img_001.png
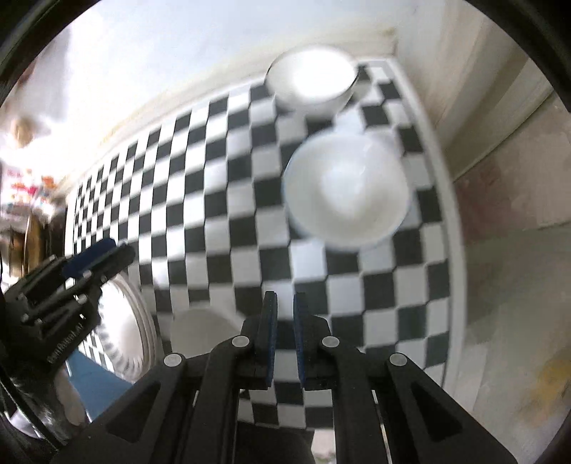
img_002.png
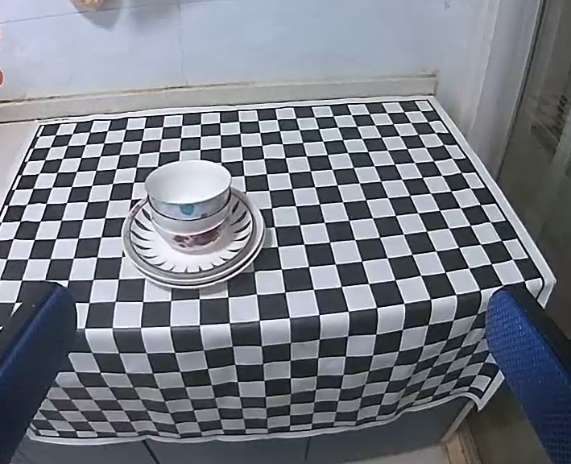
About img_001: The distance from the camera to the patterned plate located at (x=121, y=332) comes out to 289 millimetres.
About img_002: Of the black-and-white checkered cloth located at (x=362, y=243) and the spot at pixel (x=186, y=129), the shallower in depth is the black-and-white checkered cloth located at (x=362, y=243).
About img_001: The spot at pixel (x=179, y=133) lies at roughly 297 millimetres from the camera.
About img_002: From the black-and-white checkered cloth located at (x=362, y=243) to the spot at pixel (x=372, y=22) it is 451 millimetres.
